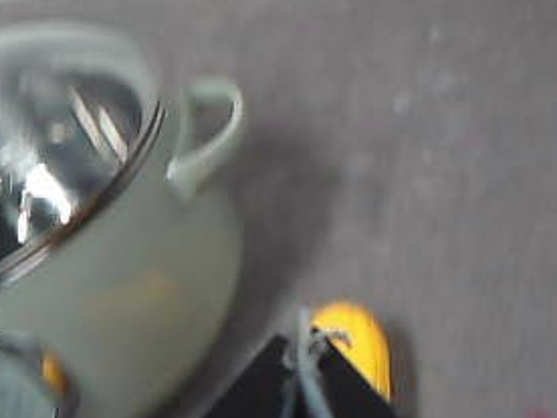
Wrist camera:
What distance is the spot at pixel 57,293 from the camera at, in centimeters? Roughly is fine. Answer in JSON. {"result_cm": 38}
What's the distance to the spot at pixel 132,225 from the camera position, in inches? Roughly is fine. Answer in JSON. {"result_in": 16}
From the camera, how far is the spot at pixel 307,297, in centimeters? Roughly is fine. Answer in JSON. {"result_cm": 50}
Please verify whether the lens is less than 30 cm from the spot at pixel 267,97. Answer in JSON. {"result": false}
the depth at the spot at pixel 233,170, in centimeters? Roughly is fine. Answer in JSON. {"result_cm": 61}
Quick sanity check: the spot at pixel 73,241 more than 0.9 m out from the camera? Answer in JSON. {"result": false}
